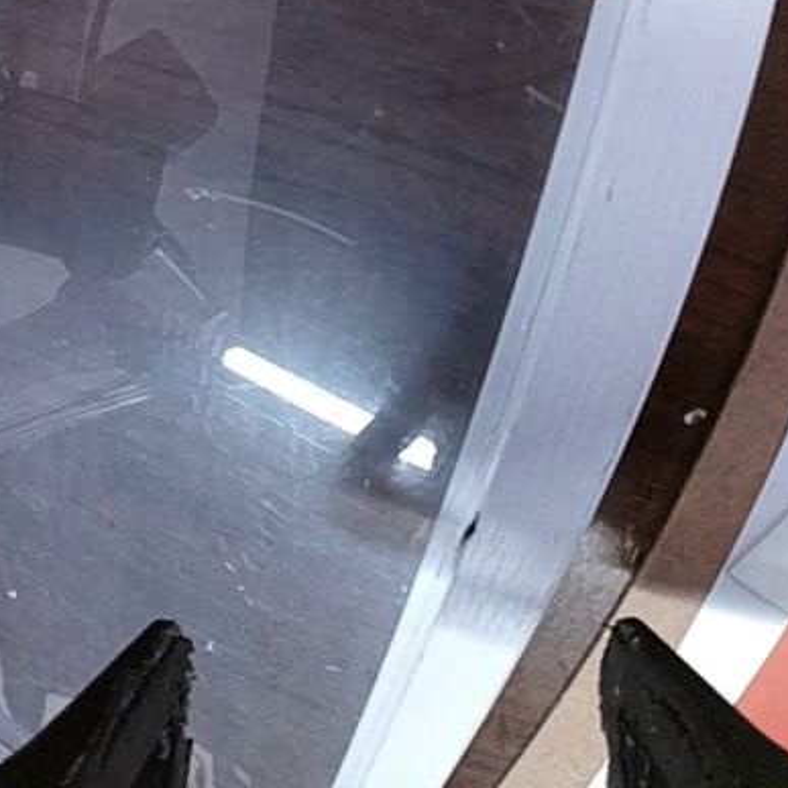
How far does the hand have to reach forward to get level with the brown backing board @ x=780, y=361? (in inches) -> ~0.5 in
Is my end effector aligned on the rail @ x=408, y=717 inside 2 in? Answer yes or no. -> yes
Lateral offset, tool tip to the brown backing board @ x=780, y=361? (in inches) -> right: 2.2 in
Guess how far the rail @ x=408, y=717 is from the lens. (in inches) -> ~4.4 in
